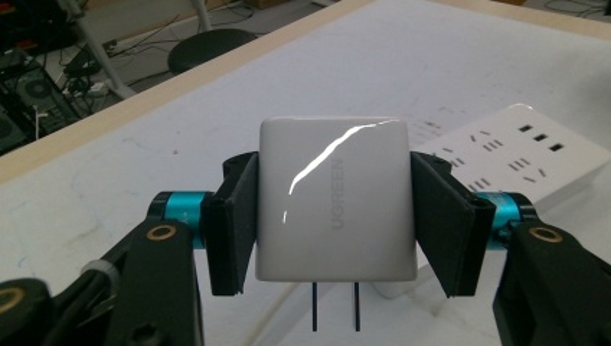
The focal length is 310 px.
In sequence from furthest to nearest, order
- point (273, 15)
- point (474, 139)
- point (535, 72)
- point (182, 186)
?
point (273, 15) > point (535, 72) > point (182, 186) > point (474, 139)

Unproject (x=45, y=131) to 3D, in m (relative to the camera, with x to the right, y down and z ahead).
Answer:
(-1.138, -0.179, 1.354)

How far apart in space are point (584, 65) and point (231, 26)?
229.0 centimetres

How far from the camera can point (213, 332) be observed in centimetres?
20.2

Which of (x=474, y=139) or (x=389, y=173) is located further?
(x=474, y=139)

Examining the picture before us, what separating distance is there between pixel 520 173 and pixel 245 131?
256 mm

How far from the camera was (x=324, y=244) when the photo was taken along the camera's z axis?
0.080 metres

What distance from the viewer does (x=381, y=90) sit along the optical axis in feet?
1.237

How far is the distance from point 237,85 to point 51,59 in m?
2.449

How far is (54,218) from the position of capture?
27.7 centimetres

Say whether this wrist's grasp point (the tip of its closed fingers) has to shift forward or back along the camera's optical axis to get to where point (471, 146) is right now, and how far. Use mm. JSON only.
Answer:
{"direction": "forward", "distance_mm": 146}

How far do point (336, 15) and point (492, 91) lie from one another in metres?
0.314

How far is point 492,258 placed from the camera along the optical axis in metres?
0.223

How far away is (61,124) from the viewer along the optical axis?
4.572 ft

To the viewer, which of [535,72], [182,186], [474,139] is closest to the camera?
[474,139]

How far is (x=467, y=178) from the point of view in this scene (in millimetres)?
237

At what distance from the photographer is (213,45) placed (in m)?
1.009

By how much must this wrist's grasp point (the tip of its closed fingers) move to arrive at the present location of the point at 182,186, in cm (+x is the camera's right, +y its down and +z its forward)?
(-12.5, 0.5, 17.8)

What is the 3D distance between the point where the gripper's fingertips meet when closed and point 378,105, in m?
0.267

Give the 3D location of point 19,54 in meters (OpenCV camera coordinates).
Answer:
(-1.241, -0.515, 1.348)

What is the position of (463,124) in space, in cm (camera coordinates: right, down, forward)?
(16.4, -5.0, 32.5)

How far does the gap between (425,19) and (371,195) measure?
20.81 inches

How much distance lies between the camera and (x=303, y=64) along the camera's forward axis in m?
0.434

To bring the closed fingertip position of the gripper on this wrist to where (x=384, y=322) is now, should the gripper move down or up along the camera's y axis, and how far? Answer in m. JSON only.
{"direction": "down", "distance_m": 0.088}

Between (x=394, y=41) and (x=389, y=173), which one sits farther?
(x=394, y=41)

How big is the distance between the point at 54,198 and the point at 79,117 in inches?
56.58

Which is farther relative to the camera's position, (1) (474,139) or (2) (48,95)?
(2) (48,95)
